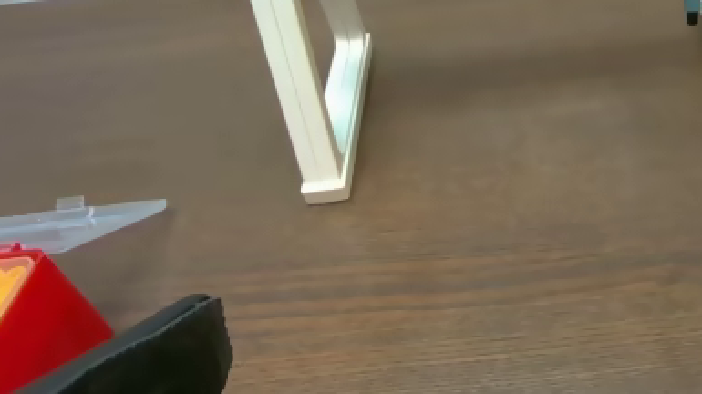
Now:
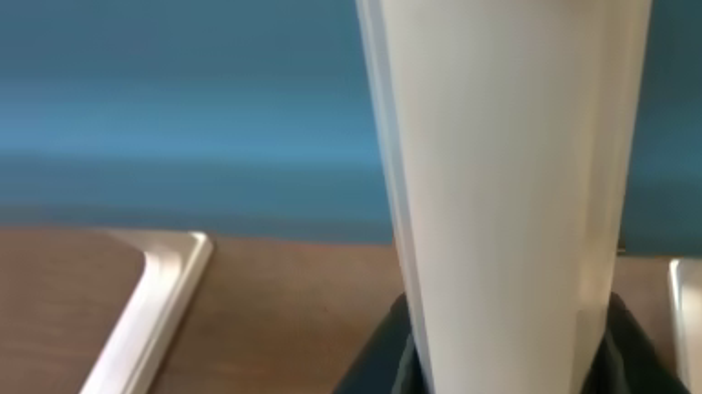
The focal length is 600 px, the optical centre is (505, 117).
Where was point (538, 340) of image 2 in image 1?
out of view
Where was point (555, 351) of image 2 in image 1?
out of view
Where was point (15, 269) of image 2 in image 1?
[218, 77]
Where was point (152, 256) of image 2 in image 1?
[339, 33]
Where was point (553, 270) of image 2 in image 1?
out of view
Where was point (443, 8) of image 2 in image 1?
out of view
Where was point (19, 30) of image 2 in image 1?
out of view
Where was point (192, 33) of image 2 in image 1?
out of view
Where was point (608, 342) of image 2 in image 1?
on the gripper
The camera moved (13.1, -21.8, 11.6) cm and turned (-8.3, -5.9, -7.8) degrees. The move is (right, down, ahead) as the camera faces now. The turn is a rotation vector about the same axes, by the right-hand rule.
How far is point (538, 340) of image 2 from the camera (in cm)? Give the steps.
Match in image 1: out of view, so can't triangulate
Estimated depth: about 6.7 cm
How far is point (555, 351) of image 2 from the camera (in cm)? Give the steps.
Match in image 1: out of view, so can't triangulate
Estimated depth: about 6.9 cm
